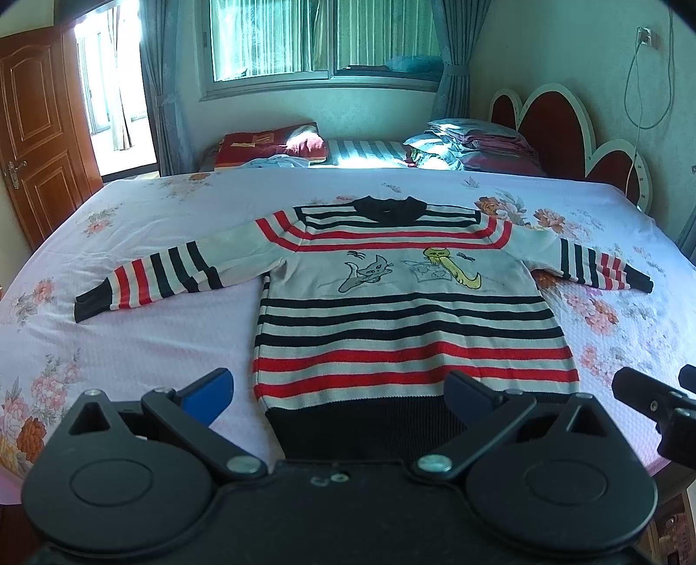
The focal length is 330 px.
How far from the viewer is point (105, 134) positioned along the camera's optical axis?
285.0 cm

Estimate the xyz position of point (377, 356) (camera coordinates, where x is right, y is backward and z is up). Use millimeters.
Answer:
(44, -385, -73)

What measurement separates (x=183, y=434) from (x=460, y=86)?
2352mm

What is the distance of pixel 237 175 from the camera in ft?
2.651

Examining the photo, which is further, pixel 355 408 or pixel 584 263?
pixel 584 263

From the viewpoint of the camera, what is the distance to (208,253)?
0.545 meters

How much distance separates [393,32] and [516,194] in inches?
75.53

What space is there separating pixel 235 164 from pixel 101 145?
3.021 metres

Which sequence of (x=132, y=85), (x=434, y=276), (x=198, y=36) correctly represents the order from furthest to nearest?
1. (x=132, y=85)
2. (x=198, y=36)
3. (x=434, y=276)

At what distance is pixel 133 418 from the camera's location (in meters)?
0.080

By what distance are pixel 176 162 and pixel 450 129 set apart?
5.591 ft

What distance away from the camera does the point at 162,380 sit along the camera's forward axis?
1.136ft

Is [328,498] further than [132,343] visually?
No

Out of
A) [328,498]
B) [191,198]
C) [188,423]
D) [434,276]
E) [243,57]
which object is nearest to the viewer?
[328,498]

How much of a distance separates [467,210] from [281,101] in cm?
172.2

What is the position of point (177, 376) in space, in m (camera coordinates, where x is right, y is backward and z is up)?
(-0.199, -0.351, -0.099)

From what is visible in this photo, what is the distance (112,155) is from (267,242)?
3828mm

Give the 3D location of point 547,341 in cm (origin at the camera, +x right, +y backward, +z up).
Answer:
(29.5, -39.4, -6.6)

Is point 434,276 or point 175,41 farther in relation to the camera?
point 175,41

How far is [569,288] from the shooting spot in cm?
48.7

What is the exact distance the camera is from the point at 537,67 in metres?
1.337

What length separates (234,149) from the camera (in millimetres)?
1623

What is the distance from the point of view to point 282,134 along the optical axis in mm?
1815
